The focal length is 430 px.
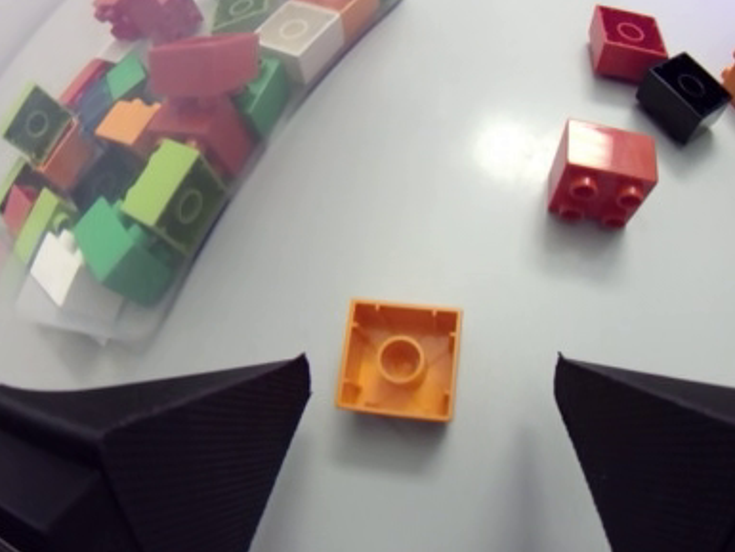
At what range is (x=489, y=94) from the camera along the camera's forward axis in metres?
0.168

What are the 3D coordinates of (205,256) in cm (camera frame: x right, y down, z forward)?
(-6.5, -0.7, 16.4)

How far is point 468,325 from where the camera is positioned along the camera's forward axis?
0.451 ft

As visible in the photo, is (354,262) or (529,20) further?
(529,20)

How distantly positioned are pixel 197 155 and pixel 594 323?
14.7cm

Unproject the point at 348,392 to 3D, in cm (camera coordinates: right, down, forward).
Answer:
(-0.6, 3.3, 11.9)

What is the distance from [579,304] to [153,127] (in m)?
0.147

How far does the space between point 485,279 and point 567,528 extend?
0.088 meters

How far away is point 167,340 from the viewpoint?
0.155m

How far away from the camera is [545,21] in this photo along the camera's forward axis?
180mm

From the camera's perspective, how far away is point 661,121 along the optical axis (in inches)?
5.68

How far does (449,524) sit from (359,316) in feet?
0.233

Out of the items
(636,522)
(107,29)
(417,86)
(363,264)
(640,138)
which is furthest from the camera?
(417,86)

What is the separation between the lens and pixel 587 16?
17.8 centimetres

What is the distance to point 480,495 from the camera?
118 mm

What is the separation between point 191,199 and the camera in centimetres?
14.6

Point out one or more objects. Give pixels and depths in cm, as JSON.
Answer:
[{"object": "orange duplo brick", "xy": [401, 358], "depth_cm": 12.2}, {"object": "red brick", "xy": [604, 170], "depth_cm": 11.4}, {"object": "container", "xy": [165, 136], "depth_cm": 12.0}]

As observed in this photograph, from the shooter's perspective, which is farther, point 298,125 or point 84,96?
point 298,125
